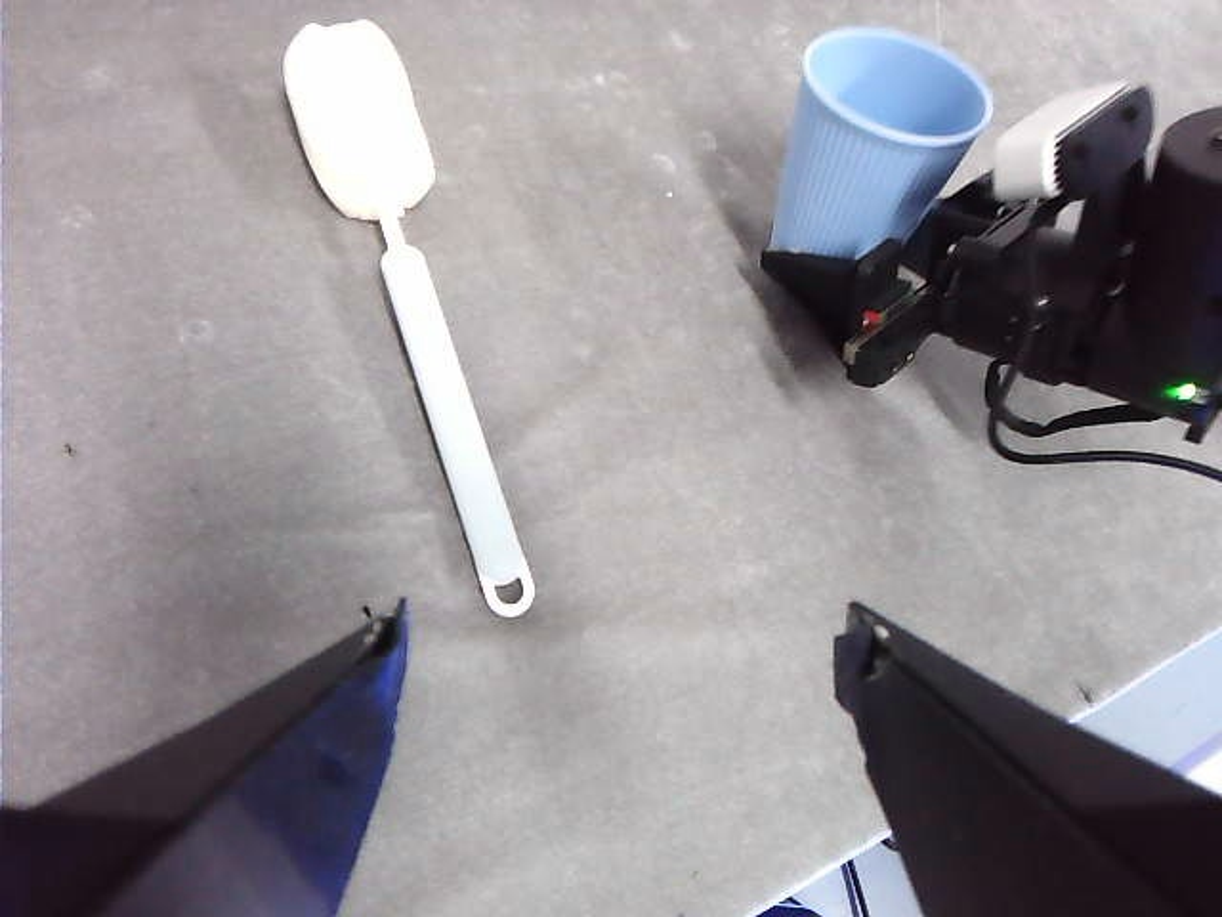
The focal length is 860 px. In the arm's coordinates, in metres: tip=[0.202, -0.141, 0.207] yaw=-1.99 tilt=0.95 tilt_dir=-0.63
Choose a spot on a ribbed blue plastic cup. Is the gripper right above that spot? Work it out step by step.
Ribbed blue plastic cup: pixel (892, 109)
Where the gripper would land: (463, 842)
Error right in the picture ≈ 0.149 m
Error up in the picture ≈ 0.294 m
Picture right, in the arm's axes = (cos(yaw), sin(yaw)) = (cos(-1.99), sin(-1.99)) = (-0.407, -0.913)
Picture up, in the arm's axes = (-sin(yaw), cos(yaw)) = (0.913, -0.407)
Move = error right × picture right + error up × picture up = 0.149 × (-0.407, -0.913) + 0.294 × (0.913, -0.407) = (0.208, -0.256) m
Goal = tip + move = (0.202, -0.141) + (0.208, -0.256) = (0.410, -0.397) m
Distance to move = √(0.208² + (-0.256)²) = 0.330 m
Lined up (within 0.02 m)? 0.330 ≥ 0.02, so no
